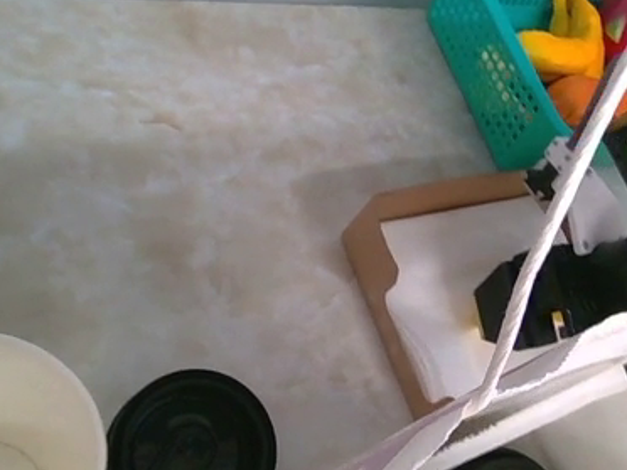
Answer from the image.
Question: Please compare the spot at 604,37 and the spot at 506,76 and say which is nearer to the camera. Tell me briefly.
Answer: I'd say the spot at 506,76.

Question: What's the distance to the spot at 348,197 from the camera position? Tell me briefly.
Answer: I'd say 51.7 cm.

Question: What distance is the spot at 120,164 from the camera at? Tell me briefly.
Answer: Somewhere near 46.2 cm.

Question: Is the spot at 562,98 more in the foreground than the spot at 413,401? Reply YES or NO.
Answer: NO

